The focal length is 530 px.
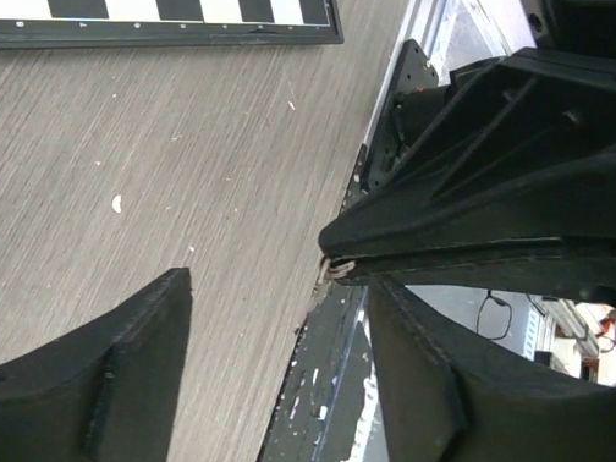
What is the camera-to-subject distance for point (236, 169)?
39.7 cm

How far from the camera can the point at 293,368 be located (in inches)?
17.14

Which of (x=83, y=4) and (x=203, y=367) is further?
(x=203, y=367)

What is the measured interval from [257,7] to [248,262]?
19.2cm

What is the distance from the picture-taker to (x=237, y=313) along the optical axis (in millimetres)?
393

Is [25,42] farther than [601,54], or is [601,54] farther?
[25,42]

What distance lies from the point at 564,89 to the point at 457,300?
54.3 centimetres

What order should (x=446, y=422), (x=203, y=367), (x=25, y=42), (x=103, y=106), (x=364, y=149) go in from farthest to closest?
(x=364, y=149), (x=203, y=367), (x=103, y=106), (x=25, y=42), (x=446, y=422)

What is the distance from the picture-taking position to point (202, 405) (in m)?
0.366

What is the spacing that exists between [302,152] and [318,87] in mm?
67

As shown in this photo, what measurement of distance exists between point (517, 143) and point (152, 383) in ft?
0.365

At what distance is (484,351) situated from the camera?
0.088 m

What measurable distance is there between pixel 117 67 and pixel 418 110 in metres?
0.307

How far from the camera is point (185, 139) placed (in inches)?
14.29

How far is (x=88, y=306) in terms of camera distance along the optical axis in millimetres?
307

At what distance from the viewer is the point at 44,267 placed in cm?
28.8

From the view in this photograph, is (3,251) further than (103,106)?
No

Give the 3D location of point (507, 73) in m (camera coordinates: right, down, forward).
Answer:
(0.058, -0.046, 0.154)

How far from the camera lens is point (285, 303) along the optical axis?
0.431 meters

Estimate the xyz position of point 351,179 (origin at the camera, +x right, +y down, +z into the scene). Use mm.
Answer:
(40, -50, 505)

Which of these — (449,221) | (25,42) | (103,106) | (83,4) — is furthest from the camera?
(103,106)

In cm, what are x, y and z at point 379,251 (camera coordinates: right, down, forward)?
(2.0, 0.6, 15.3)

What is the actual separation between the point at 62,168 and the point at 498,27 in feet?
2.290
